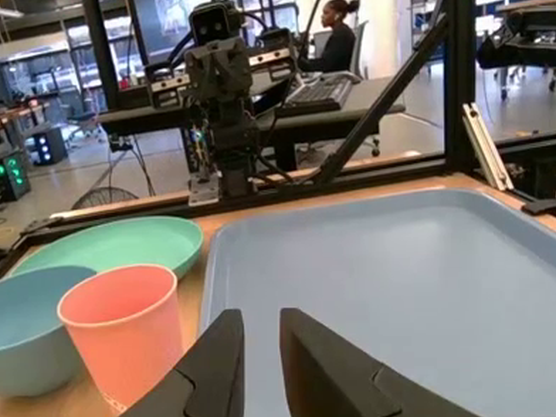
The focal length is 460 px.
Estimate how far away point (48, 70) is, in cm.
482.4
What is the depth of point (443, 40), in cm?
67.5
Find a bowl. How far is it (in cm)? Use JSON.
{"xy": [13, 359], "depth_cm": 34.3}
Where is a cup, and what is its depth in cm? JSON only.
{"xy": [111, 302], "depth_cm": 34.6}
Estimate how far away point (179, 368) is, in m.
0.076
